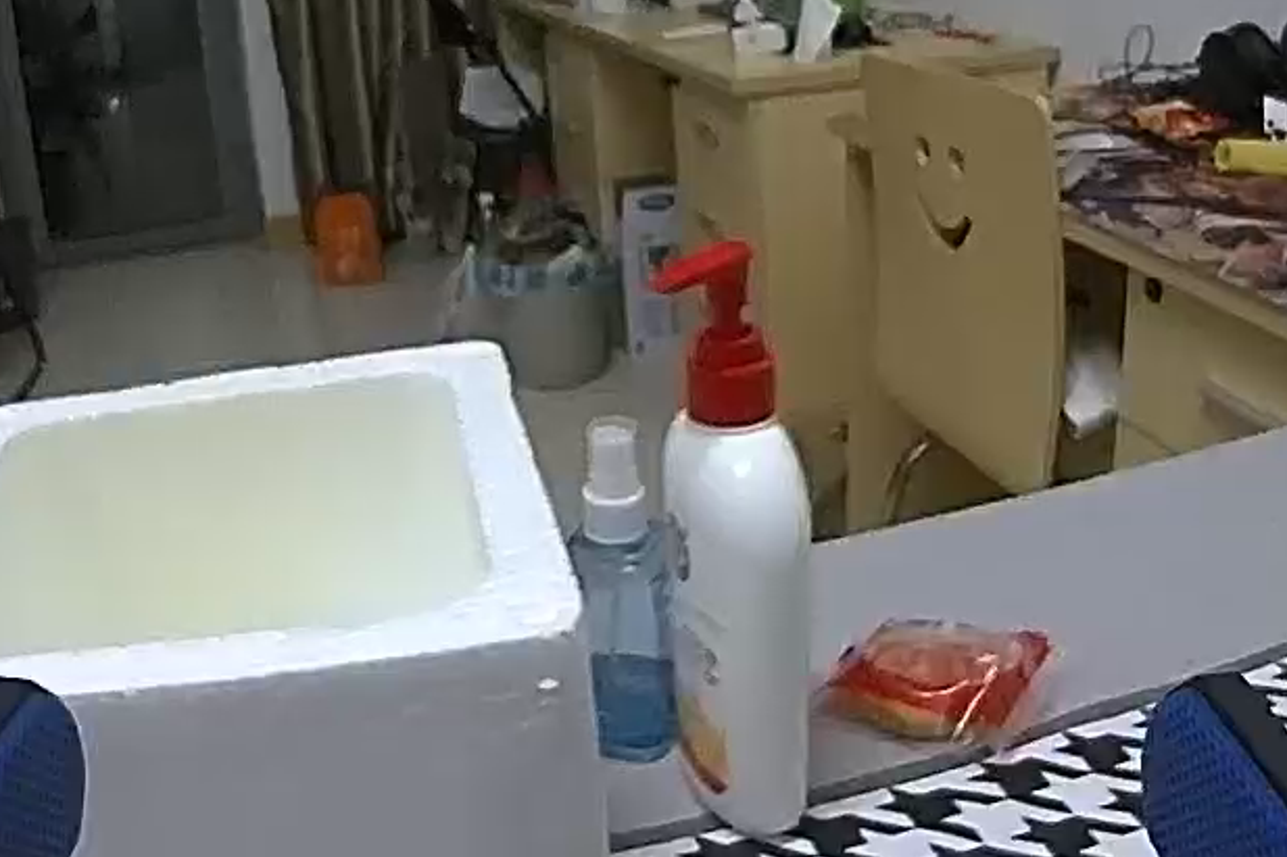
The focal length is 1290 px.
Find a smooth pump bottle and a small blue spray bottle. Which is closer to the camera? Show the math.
Smooth pump bottle: at (737, 591), depth ≈ 38.1 cm
Small blue spray bottle: at (626, 611), depth ≈ 44.1 cm
Comparison: 38.1 < 44.1
Closer: smooth pump bottle
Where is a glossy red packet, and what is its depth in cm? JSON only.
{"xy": [935, 678], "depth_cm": 45.2}
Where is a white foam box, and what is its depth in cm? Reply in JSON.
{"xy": [226, 695], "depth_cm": 24.9}
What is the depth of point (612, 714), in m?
0.454
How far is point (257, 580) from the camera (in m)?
0.409
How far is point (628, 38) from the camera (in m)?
2.387
